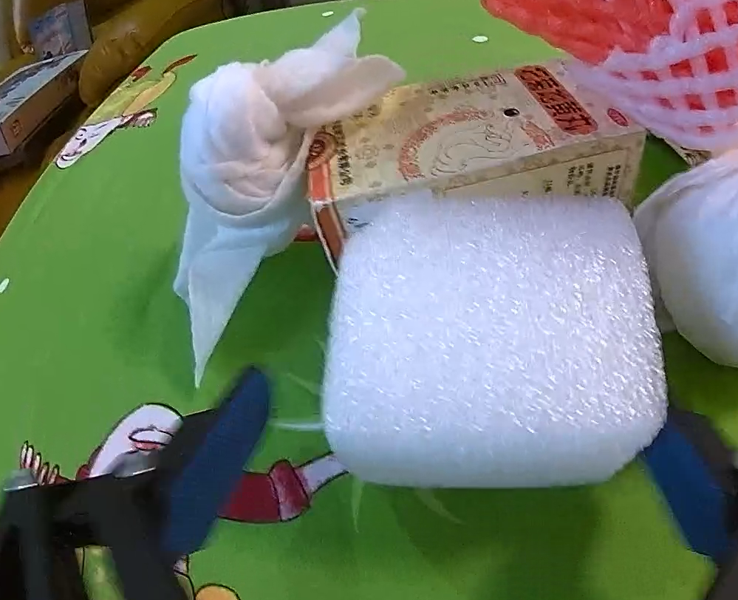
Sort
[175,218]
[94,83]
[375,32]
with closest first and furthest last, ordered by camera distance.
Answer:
1. [175,218]
2. [375,32]
3. [94,83]

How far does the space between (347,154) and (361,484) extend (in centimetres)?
9.2

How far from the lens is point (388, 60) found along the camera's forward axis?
116mm

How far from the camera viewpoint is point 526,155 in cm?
10.9

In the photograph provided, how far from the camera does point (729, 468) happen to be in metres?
0.058

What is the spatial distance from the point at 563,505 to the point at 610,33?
4.73 inches

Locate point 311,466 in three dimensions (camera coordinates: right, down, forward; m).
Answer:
(-0.018, 0.049, 0.128)

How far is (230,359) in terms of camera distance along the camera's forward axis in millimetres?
154

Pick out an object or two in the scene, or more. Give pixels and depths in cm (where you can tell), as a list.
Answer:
- green cartoon tablecloth (73, 320): 18.0 cm
- orange-and-pink foam net (657, 4)
- knotted white tissue (243, 150): 11.5 cm
- printed carton (481, 136): 11.7 cm
- white foam block (495, 336): 7.9 cm

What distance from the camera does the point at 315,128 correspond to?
12.3 centimetres

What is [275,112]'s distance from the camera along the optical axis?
0.114m

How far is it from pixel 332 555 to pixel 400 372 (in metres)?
0.069

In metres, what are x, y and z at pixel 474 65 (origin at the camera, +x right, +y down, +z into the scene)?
(0.060, -0.140, 0.242)

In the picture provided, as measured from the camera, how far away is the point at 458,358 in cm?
7.9

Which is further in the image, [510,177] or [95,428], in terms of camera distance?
[95,428]

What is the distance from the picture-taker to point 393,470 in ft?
0.258

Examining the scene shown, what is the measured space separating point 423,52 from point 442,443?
0.263m

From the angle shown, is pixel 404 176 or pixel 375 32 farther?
pixel 375 32
